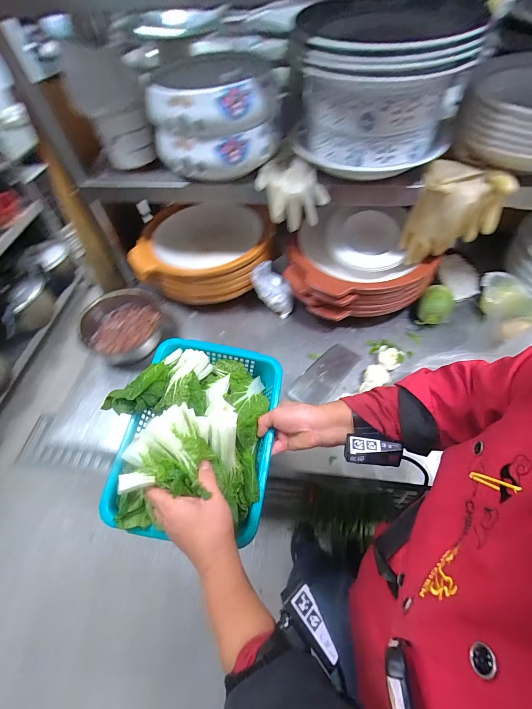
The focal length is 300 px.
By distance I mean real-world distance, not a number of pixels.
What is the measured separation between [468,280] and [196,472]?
0.871 metres

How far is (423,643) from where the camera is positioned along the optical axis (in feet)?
0.611

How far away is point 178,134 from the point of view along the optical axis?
56.4cm

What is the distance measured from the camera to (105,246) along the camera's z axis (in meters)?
0.835

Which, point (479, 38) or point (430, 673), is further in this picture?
point (479, 38)

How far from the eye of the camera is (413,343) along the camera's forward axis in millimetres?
777

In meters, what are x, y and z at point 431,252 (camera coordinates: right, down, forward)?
(0.389, -0.239, 0.713)

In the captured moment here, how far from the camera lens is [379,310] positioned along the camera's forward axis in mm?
762

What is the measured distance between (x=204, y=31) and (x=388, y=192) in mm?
596

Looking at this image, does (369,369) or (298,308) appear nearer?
(369,369)

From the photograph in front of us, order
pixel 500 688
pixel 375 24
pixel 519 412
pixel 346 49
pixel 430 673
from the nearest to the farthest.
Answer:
pixel 500 688
pixel 430 673
pixel 519 412
pixel 346 49
pixel 375 24

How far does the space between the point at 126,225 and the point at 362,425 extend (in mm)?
1052

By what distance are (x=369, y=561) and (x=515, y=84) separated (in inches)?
37.48

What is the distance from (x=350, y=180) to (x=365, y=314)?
1.011 ft

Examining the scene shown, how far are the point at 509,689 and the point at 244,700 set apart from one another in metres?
0.206

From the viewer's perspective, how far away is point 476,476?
25.0cm

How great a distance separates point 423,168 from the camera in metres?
0.591

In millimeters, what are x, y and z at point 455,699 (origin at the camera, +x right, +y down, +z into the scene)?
(99, 180, 158)

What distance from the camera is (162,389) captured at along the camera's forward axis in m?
0.462

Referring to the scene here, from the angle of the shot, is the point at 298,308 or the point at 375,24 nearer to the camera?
the point at 375,24

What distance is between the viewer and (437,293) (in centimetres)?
78.8

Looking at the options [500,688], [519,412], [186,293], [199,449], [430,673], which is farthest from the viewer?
[186,293]

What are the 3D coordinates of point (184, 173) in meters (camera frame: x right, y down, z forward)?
(-0.168, -0.374, 0.627)
